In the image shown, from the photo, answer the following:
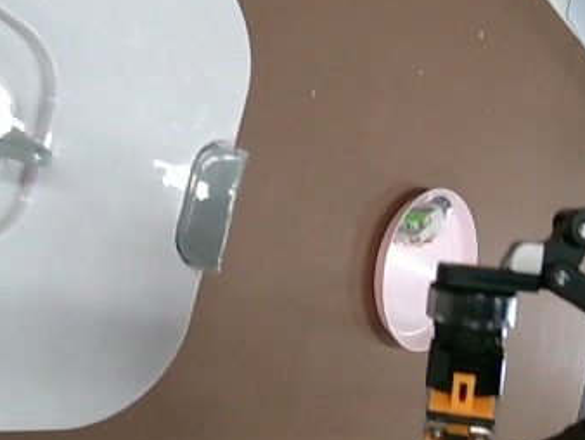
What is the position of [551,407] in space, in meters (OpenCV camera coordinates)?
(0.437, 0.317, 1.088)

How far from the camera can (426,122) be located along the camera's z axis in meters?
0.726

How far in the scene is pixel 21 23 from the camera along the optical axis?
0.274 metres

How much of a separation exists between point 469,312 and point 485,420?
40 mm

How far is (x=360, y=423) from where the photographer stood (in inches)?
27.92

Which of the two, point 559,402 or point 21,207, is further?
point 559,402

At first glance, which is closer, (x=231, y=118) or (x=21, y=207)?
(x=21, y=207)

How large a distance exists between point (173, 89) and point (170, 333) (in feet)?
0.389

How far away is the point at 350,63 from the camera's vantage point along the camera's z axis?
0.632 m

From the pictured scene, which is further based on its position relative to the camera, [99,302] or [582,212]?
[99,302]

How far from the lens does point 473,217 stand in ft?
2.694

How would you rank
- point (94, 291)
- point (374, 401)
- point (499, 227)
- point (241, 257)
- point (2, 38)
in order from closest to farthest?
point (2, 38) → point (94, 291) → point (241, 257) → point (374, 401) → point (499, 227)

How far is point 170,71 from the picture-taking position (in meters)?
0.321

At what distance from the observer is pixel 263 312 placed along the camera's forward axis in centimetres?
59.0

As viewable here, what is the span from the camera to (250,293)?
57.6 centimetres

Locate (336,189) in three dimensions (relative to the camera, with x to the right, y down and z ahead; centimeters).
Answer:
(4.3, -2.8, 63.9)

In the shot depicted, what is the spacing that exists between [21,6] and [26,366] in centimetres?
14.6

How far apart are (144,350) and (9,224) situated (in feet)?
0.294

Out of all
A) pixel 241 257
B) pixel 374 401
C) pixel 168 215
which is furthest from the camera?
pixel 374 401

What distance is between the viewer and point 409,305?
730mm

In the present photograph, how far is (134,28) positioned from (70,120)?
2.03 inches

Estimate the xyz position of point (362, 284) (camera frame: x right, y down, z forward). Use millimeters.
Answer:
(72, 67, 681)

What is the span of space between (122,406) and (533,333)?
82.0cm
